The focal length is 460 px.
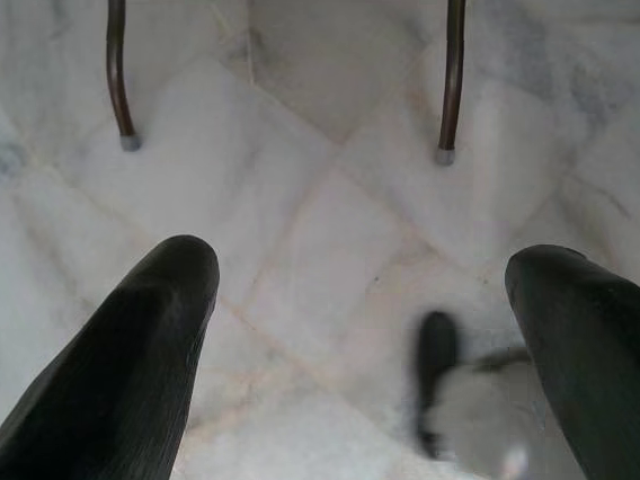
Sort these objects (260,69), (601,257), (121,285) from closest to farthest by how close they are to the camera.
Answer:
(121,285) → (601,257) → (260,69)

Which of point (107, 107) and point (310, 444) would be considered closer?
point (310, 444)

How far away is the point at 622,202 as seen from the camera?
0.616 m

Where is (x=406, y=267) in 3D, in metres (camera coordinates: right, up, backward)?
(0.120, -0.039, -0.638)

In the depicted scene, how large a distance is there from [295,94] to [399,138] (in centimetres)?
16.5

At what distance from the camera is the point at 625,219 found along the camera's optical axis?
61.4cm

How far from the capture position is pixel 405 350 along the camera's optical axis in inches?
24.77

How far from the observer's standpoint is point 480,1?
65.6cm

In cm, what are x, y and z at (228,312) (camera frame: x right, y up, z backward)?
(-13.1, -10.4, -66.2)

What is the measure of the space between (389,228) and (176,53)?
418 millimetres

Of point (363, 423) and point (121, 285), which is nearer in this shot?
point (121, 285)

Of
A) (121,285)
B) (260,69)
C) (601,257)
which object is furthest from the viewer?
(260,69)

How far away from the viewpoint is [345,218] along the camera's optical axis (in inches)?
25.71

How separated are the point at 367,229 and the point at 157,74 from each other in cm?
39.8

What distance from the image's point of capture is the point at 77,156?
709mm

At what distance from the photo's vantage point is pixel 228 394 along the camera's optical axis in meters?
0.652

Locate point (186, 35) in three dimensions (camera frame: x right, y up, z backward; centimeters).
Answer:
(-20.4, 31.2, -70.3)

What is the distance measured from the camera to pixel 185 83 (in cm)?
69.7

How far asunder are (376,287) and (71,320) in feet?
1.495

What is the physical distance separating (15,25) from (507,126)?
77.8cm

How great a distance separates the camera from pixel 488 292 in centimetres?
62.4

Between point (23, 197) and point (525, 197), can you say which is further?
point (23, 197)
